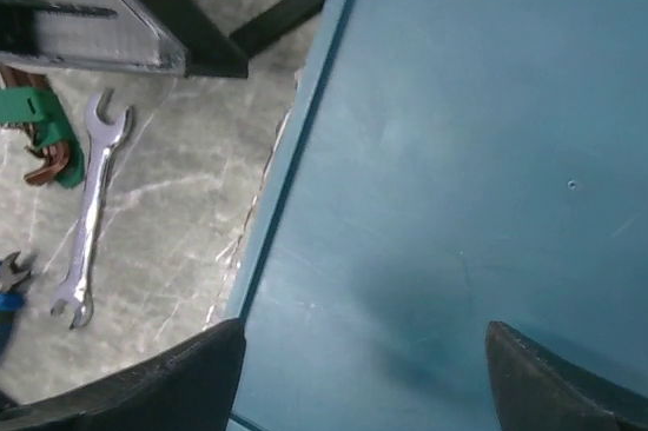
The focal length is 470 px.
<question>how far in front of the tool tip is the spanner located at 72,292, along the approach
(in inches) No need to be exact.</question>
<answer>7 in</answer>
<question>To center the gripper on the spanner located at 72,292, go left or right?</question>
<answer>left</answer>
